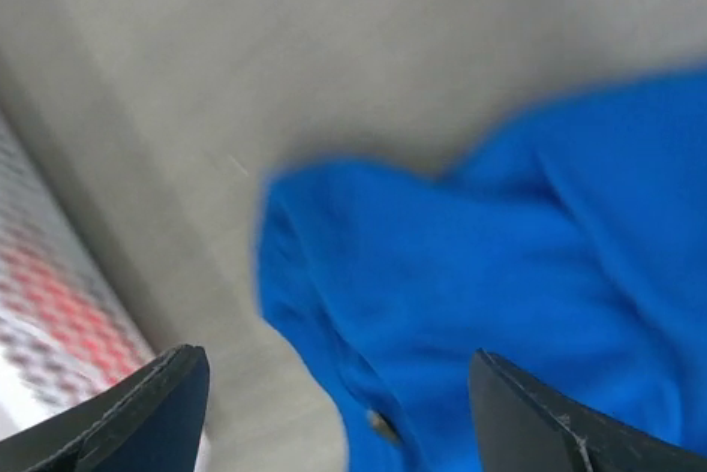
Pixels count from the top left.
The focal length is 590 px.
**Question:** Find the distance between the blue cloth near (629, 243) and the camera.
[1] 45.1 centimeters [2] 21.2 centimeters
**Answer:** [2]

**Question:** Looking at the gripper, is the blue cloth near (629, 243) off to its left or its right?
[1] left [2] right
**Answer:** [2]

